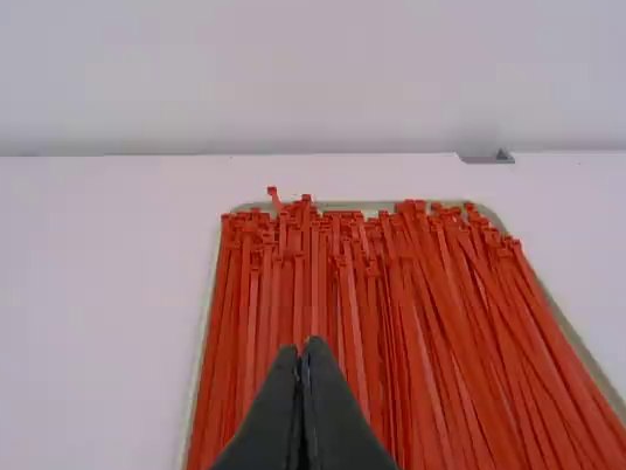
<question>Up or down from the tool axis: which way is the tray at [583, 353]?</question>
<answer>Go down.</answer>
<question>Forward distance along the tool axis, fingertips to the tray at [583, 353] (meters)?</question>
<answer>Around 0.162m to go.</answer>
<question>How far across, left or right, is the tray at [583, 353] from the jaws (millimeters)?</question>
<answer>Probably 194mm right.</answer>
